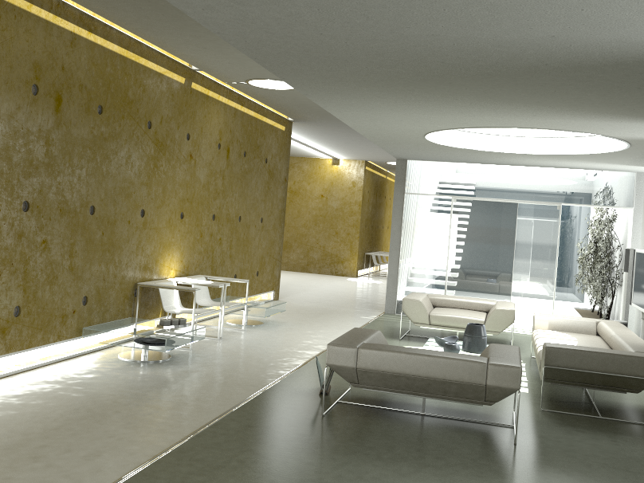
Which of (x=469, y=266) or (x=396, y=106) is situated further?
(x=469, y=266)

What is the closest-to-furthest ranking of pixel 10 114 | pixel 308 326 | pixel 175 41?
pixel 10 114 → pixel 175 41 → pixel 308 326

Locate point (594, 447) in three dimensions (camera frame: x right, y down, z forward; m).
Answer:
(2.02, 1.53, 5.30)

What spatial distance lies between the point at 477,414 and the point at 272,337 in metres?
3.59

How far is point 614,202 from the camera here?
11.4m

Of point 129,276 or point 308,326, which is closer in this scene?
point 129,276

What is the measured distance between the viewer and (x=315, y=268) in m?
20.1

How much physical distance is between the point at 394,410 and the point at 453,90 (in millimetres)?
2716

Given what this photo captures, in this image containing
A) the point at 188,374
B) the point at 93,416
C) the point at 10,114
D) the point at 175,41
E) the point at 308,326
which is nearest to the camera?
the point at 93,416

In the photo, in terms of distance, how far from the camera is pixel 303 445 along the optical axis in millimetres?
4837

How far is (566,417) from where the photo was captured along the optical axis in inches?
241

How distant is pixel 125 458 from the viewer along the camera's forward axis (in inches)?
170

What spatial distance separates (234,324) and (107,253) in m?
2.83

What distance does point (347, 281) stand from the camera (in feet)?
59.9

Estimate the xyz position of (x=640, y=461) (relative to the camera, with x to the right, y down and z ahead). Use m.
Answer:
(2.26, 1.55, 5.05)

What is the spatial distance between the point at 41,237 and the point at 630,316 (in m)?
9.10

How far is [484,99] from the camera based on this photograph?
6.17 meters

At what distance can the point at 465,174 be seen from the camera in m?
12.0

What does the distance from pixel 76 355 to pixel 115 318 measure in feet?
2.28

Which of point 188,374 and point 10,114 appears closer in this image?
point 10,114

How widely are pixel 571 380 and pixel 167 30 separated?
16.7 ft

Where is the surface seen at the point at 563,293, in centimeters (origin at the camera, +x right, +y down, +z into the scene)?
(594, 128, 1742)

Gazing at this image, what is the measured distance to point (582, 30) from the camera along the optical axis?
391 cm
